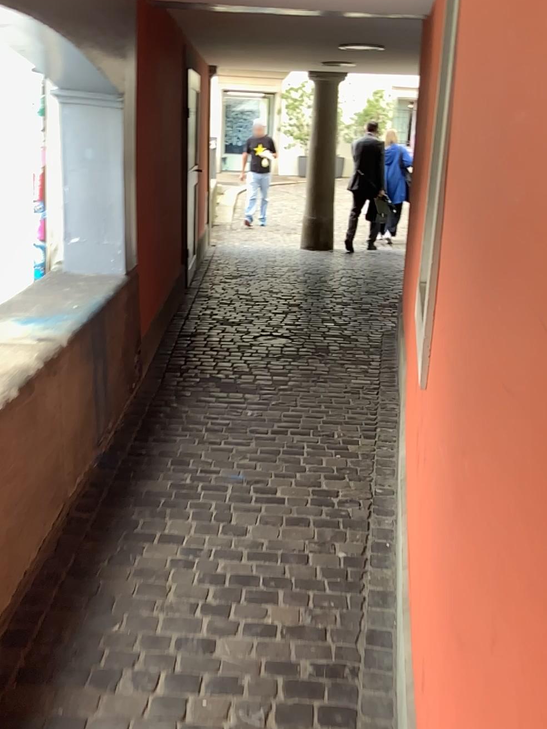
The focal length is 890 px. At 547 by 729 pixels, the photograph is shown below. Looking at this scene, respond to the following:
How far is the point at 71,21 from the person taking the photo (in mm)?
3204

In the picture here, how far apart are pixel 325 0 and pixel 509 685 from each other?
3.97 m

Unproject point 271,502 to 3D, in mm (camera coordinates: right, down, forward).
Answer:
(-8, 526, 3379)

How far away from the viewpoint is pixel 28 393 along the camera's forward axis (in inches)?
106

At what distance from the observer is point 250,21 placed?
16.0ft

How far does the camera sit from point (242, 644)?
240 cm

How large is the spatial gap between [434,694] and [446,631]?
0.16 meters

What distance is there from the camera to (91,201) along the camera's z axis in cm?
437

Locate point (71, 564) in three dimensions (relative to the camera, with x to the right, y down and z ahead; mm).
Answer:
(-647, 639, 2815)

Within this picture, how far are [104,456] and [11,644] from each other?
1478 millimetres

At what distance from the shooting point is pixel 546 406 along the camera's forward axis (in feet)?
2.96

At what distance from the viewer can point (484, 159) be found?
1264mm

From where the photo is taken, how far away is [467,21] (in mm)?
1383

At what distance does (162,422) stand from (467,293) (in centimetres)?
306

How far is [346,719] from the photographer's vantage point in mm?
2093

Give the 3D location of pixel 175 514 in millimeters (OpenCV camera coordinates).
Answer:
(-360, 550, 3238)

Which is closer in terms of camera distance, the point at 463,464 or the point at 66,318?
the point at 463,464

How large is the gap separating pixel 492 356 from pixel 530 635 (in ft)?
1.17

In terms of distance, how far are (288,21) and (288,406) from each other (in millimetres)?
2096
